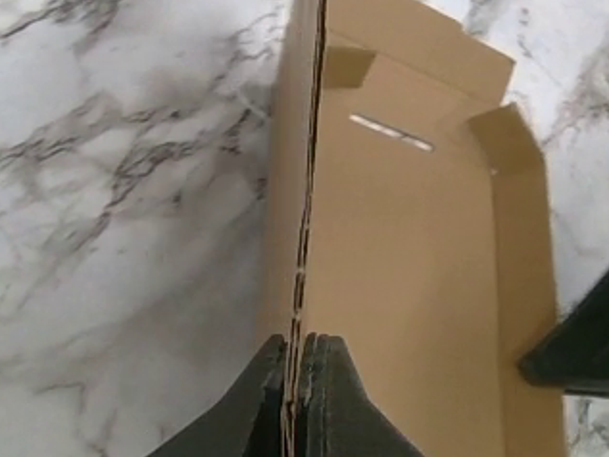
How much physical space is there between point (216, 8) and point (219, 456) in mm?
284

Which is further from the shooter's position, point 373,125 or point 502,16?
point 502,16

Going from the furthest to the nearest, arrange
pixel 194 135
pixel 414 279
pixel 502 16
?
pixel 502 16 > pixel 414 279 > pixel 194 135

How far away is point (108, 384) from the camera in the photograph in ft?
0.95

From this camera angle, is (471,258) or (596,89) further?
(596,89)

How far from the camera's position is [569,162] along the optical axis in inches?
16.92

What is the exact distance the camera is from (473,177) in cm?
38.3

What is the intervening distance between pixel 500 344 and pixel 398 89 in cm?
13.4

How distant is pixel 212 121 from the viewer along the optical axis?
0.33 m

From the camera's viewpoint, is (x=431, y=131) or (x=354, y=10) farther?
(x=431, y=131)

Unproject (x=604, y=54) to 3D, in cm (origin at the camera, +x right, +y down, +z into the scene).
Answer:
(18.6, -10.8, 46.2)

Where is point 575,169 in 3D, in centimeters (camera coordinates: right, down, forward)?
(15.7, -3.4, 43.1)

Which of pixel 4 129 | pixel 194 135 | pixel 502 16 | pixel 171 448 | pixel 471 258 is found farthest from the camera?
pixel 502 16

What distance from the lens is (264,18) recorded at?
0.35 meters

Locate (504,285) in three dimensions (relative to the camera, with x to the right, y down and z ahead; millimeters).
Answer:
(99, 28, 367)

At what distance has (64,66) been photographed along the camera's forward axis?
0.30 metres

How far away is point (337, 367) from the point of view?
122 millimetres

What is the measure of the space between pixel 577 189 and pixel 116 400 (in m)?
0.28

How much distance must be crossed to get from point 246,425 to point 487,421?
27.1 centimetres

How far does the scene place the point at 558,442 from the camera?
0.32 metres

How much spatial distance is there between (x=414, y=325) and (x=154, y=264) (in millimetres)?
118

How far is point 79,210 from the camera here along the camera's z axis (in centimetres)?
29.6

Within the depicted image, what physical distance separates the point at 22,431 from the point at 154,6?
0.18 metres
